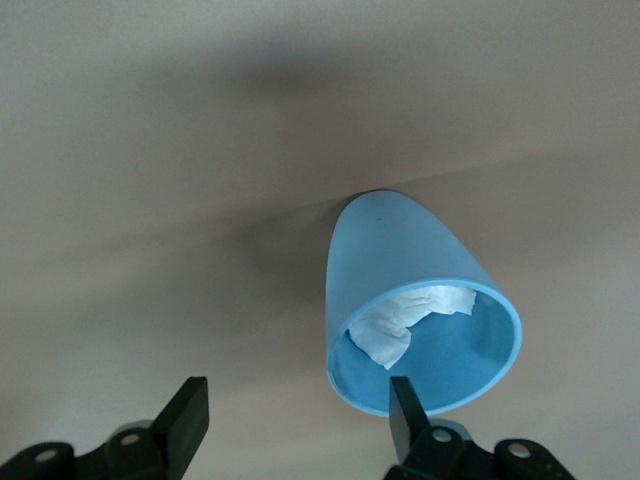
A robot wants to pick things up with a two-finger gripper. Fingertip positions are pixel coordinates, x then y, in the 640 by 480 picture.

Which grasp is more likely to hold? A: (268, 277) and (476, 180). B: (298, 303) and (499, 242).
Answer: B

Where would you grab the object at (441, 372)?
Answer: [[312, 303], [478, 245]]

